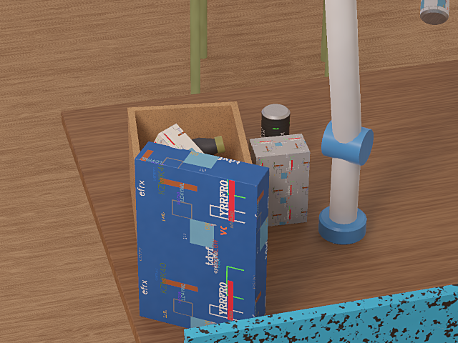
Prompt: Which is the more faraway one, the box at (284,176) or the surface at (189,165)? Answer in a sentence.
Response: The box at (284,176) is farther.

Prompt: How far into the scene is the surface at (205,21), counting from the camera? A rough figure will do. Answer in a sentence.
Response: It's 453 cm away.

Prompt: Distance between the surface at (413,168) and the box at (284,176) please
A rough figure will do. Tell me briefly.
Response: About 33 cm, straight-line.

Prompt: Work out how far the surface at (413,168) is from the camera's viewpoint. A rough figure will do. Tell me briefly.
Response: About 284 cm.

Prompt: What's the distance from my viewpoint to the surface at (162,266)? A rough figure will do. Tell me briefly.
Response: About 238 cm.

Prompt: What is the distance between the camera and the surface at (205,267)? A rough figure will do. Tell me briefly.
Response: Looks like 235 cm.

